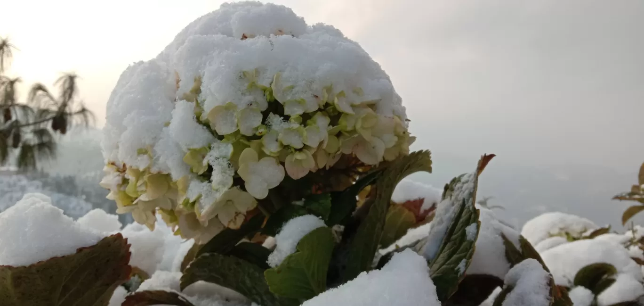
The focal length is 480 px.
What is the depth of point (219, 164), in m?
0.26
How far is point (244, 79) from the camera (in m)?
0.27
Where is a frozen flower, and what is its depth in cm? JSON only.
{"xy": [231, 208], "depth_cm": 27.1}
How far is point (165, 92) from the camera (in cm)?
29.9
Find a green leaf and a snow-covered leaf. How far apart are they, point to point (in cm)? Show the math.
Green leaf: pixel (456, 233), depth ~ 26.5 cm
Snow-covered leaf: pixel (379, 212), depth ~ 28.8 cm
Gap in the image plane ~ 4.0 cm
Depth gap = 28.8 - 26.5 = 2.3 cm
Total distance = sqrt(gap in the image plane**2 + depth gap**2) = sqrt(4.0**2 + 2.3**2) = 4.6 cm
